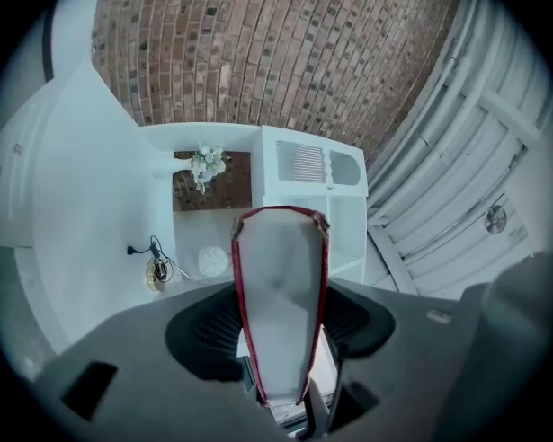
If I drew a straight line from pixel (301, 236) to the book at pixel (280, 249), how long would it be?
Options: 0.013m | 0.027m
0.013m
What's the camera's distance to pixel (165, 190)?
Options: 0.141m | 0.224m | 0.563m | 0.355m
0.563m
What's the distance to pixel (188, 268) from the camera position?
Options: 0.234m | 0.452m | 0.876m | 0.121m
0.876m
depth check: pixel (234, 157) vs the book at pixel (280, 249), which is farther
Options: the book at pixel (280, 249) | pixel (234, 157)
pixel (234, 157)
